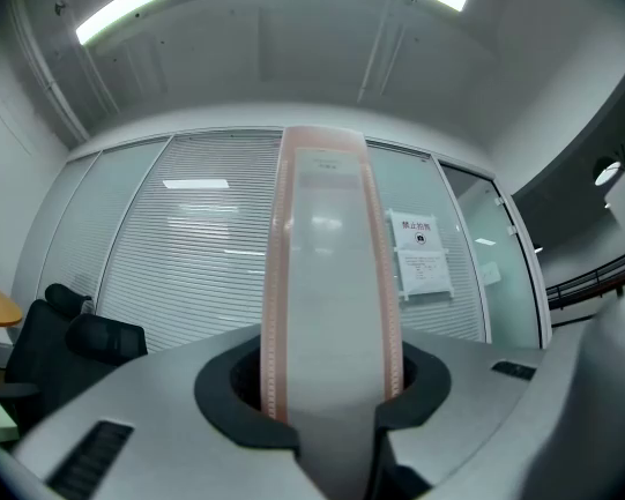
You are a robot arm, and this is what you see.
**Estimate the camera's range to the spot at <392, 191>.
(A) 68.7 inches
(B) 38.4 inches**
(B) 38.4 inches

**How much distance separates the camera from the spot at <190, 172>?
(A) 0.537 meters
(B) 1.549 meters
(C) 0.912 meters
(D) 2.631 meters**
(C) 0.912 meters

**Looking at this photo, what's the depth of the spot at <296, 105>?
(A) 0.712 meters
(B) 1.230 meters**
(B) 1.230 meters

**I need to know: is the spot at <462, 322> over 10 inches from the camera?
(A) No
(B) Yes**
(B) Yes

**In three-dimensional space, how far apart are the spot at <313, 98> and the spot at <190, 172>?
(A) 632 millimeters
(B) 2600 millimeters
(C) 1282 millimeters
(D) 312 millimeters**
(C) 1282 millimeters

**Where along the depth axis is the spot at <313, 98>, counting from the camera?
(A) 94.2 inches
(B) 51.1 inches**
(B) 51.1 inches

